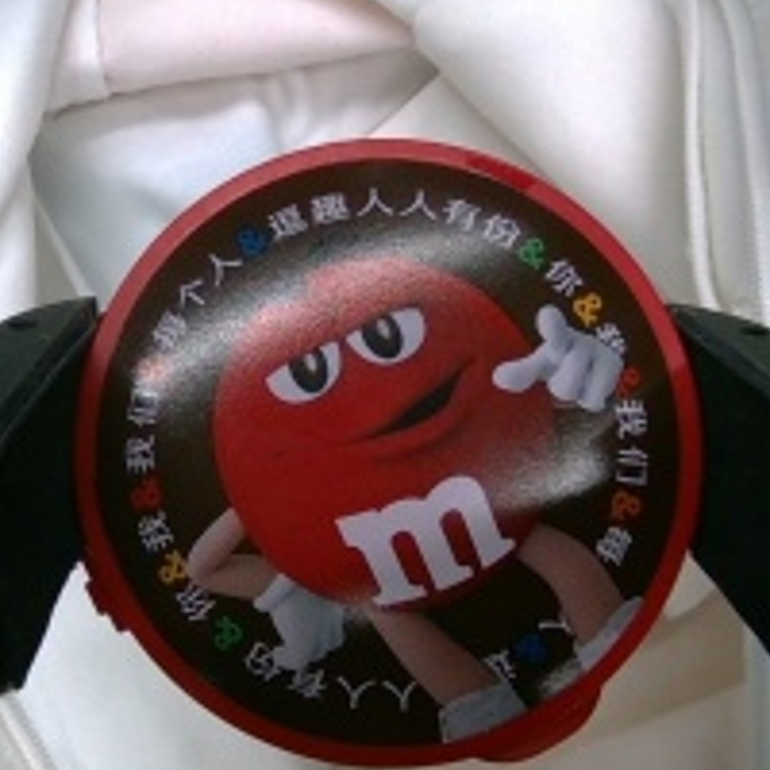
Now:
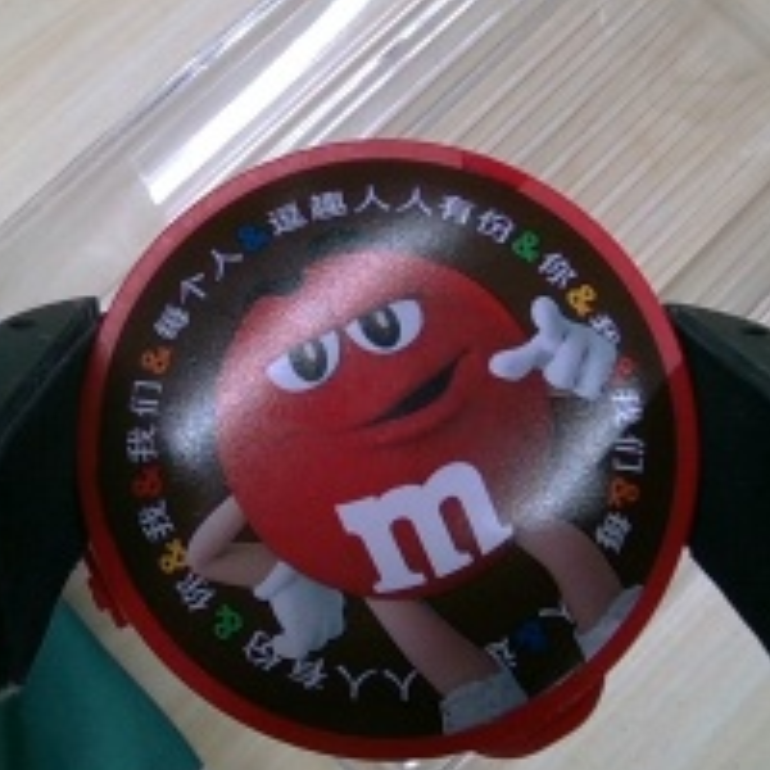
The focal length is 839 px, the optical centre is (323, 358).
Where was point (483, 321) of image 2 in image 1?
moved
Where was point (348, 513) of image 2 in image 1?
moved
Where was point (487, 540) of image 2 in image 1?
moved
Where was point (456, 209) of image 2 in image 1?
moved
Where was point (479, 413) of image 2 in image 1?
moved
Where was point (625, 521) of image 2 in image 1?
on the gripper
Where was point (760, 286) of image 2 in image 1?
out of view
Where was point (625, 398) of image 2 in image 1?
moved
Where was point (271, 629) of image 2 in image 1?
moved
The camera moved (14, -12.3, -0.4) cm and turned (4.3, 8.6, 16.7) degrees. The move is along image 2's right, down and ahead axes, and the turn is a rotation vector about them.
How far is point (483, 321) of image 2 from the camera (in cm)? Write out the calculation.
Match in image 1: it moved, so can't triangulate
Estimated depth ≈ 8.0 cm
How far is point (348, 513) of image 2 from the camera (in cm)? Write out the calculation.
Match in image 1: it moved, so can't triangulate
Estimated depth ≈ 7.7 cm
